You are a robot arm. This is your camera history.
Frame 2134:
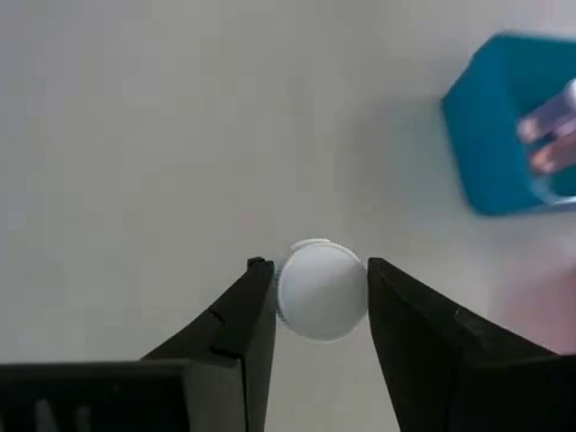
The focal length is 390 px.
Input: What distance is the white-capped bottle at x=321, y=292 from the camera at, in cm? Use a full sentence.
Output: Measured from the camera, the white-capped bottle at x=321, y=292 is 10.2 cm away.
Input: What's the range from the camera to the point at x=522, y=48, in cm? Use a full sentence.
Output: The depth at the point at x=522, y=48 is 27.6 cm.
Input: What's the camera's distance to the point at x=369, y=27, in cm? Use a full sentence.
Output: Relative to the camera, the point at x=369, y=27 sits at a depth of 31.3 cm.
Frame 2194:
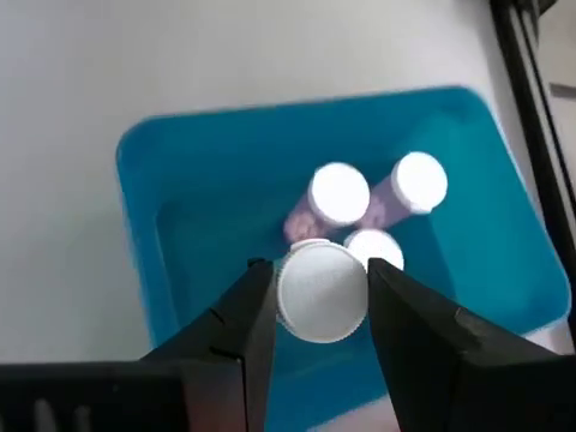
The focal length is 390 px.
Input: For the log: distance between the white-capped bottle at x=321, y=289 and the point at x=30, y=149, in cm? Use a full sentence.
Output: distance from the white-capped bottle at x=321, y=289 to the point at x=30, y=149 is roughly 17.0 cm
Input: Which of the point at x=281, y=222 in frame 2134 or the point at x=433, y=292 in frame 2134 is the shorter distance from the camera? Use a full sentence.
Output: Of the two, the point at x=281, y=222 in frame 2134 and the point at x=433, y=292 in frame 2134, the one nearest the camera is the point at x=433, y=292 in frame 2134.
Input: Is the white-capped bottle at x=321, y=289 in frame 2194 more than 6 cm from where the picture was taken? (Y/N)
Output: Y
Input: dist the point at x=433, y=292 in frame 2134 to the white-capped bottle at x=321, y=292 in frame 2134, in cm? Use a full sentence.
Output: A straight line from the point at x=433, y=292 in frame 2134 to the white-capped bottle at x=321, y=292 in frame 2134 would be 3.0 cm long.
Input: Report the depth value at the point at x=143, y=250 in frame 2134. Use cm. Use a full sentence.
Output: The camera sees the point at x=143, y=250 in frame 2134 at a depth of 22.6 cm.
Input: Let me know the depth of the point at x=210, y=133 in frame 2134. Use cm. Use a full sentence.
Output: Looking through the camera, the point at x=210, y=133 in frame 2134 is about 25.6 cm away.
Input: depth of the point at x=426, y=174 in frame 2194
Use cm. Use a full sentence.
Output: The estimated depth of the point at x=426, y=174 in frame 2194 from the camera is 17.4 cm.
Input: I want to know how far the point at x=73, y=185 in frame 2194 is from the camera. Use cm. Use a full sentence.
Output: The range from the camera to the point at x=73, y=185 in frame 2194 is 19.2 cm.
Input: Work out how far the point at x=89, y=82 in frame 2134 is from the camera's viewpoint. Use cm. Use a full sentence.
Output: The point at x=89, y=82 in frame 2134 lies at roughly 24.5 cm from the camera.
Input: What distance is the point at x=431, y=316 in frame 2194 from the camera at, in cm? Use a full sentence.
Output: The range from the camera to the point at x=431, y=316 in frame 2194 is 7.1 cm.
